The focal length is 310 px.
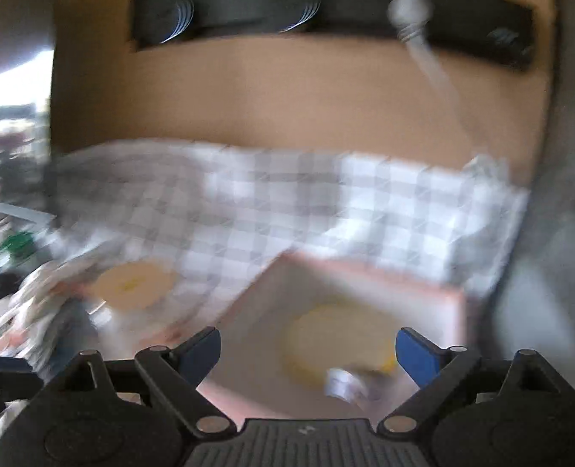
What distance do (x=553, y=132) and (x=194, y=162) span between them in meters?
0.375

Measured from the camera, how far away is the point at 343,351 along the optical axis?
0.887 ft

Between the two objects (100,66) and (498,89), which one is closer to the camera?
(498,89)

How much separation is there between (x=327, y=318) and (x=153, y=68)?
1.244 ft

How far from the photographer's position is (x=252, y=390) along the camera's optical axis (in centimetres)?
23.7

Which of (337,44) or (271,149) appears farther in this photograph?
(271,149)

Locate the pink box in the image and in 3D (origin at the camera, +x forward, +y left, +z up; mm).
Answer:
(256, 331), at (280, 29, -90)

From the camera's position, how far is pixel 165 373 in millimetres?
72

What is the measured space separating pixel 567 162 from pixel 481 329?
20.7 cm

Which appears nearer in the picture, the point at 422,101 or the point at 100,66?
the point at 422,101

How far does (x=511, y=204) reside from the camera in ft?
0.820

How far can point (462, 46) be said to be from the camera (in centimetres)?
24.4

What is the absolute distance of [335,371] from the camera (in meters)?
0.248

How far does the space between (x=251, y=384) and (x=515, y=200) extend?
0.297 meters

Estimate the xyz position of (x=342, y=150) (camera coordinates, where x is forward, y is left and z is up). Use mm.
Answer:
(340, -60, 93)

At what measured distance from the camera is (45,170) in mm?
307

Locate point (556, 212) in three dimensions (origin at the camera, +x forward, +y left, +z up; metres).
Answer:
(0.189, -0.219, 0.022)

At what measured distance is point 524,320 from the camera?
0.216 m
